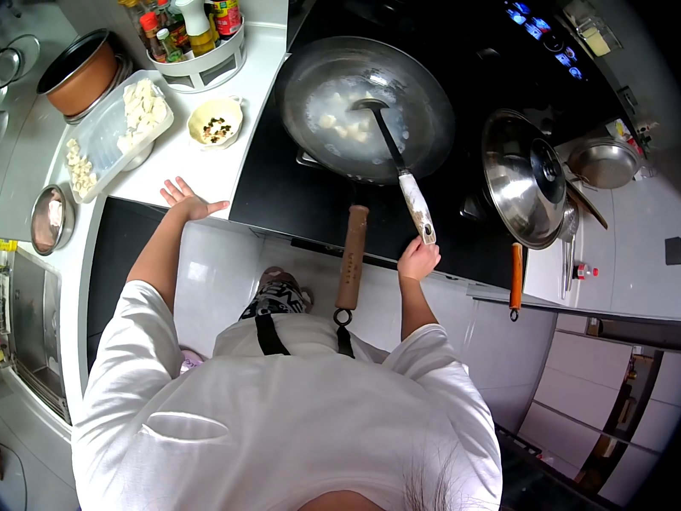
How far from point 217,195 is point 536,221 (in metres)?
0.786

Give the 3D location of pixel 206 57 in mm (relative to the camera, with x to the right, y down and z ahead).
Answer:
(-301, -468, 420)

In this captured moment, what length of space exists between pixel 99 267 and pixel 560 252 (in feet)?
5.282

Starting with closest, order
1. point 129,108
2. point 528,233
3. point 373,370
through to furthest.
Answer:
1. point 373,370
2. point 129,108
3. point 528,233

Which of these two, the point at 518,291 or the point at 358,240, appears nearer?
the point at 358,240

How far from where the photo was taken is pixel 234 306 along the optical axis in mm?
1239

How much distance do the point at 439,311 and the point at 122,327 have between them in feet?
5.241

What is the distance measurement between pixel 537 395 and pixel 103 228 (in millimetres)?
2952

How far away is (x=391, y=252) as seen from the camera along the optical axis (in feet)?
2.015

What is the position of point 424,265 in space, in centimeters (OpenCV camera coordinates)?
(19.1, 2.4, 57.7)

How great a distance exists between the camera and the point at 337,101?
1.607ft

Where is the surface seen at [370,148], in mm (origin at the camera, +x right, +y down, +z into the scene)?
(66, -219, 509)

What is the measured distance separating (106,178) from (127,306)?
0.361m

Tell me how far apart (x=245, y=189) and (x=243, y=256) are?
0.782m

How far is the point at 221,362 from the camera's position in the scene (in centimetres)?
24.4

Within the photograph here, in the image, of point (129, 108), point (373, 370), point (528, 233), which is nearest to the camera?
point (373, 370)

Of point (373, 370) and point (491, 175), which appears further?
point (491, 175)

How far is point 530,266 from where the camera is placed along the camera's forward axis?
0.722m

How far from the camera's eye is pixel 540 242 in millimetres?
540

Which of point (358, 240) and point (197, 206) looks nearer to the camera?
point (358, 240)

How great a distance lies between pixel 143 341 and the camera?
0.669ft

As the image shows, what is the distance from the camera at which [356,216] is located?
388 millimetres

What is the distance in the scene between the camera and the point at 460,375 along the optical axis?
0.982ft
